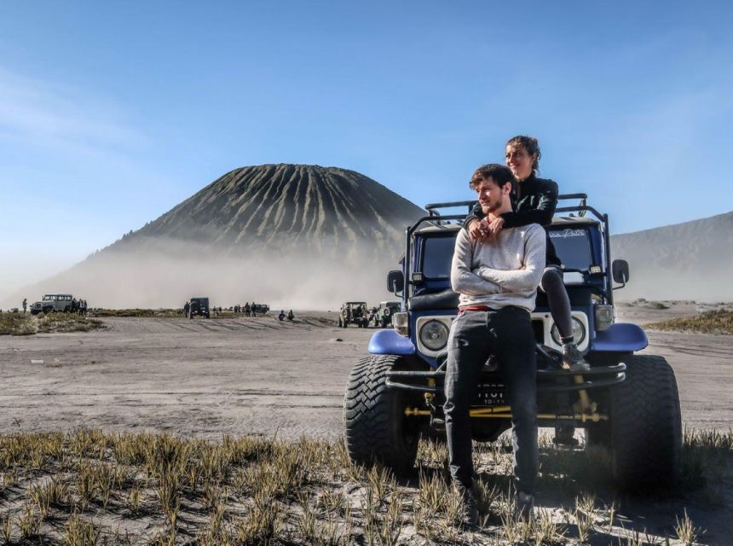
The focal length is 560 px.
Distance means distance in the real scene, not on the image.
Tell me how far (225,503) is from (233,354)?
45.5 feet

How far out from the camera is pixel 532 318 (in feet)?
12.8

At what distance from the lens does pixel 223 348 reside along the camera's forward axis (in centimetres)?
1941

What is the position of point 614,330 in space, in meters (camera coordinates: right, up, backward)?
(1.80, -0.42, -4.10)

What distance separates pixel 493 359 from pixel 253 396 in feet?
20.8

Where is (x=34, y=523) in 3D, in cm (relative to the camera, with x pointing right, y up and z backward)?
(-184, -139, -313)

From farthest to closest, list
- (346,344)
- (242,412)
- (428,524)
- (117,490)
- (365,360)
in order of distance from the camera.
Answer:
(346,344) > (242,412) > (365,360) > (117,490) > (428,524)

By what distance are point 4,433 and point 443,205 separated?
5.32 meters

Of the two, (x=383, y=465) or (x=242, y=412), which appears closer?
(x=383, y=465)

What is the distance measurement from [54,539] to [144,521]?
0.47 m

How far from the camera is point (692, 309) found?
54719 millimetres

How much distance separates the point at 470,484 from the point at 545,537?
0.47 metres

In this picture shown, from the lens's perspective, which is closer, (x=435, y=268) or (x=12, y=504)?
(x=12, y=504)

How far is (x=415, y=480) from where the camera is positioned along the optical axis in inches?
166

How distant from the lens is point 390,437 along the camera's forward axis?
401cm

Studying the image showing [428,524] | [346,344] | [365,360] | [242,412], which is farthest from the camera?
[346,344]

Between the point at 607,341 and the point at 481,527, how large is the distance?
157cm

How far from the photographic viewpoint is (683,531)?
3.05 metres

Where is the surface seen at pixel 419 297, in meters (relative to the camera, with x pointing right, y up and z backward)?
(0.39, -0.18, -4.10)

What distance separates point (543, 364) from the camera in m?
3.57

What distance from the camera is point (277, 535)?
3.03 meters

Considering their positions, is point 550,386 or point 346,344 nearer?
point 550,386

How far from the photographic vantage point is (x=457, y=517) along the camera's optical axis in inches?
128
